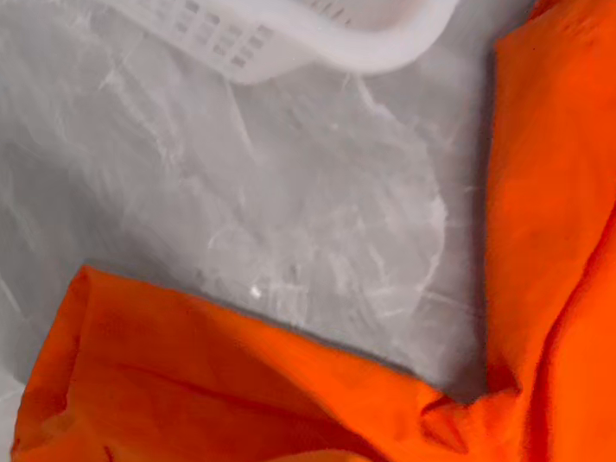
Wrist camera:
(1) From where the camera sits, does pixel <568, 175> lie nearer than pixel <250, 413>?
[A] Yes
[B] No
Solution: B
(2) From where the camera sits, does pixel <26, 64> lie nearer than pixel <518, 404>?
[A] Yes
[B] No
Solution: A
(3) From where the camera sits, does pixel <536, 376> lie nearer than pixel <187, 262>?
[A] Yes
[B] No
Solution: B
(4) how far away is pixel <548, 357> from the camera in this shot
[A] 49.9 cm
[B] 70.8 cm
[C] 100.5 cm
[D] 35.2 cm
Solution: D
